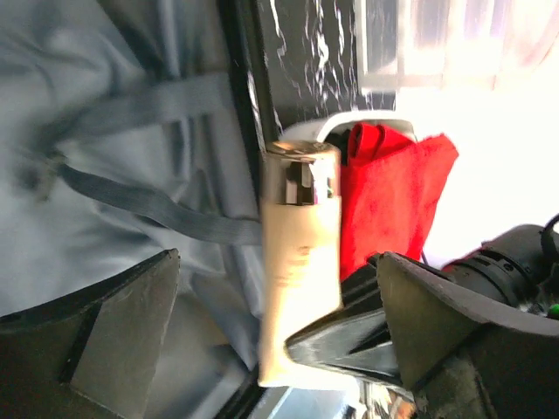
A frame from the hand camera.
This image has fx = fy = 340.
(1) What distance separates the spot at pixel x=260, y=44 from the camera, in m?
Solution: Approximately 0.201 m.
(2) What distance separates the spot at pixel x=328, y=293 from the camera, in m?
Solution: Approximately 0.182 m.
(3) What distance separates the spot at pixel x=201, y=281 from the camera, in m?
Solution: Approximately 0.342 m.
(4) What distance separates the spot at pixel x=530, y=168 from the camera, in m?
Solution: Approximately 0.704 m.
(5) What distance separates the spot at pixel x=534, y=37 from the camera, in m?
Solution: Approximately 0.404 m.
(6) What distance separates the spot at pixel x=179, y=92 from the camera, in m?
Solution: Approximately 0.214 m.
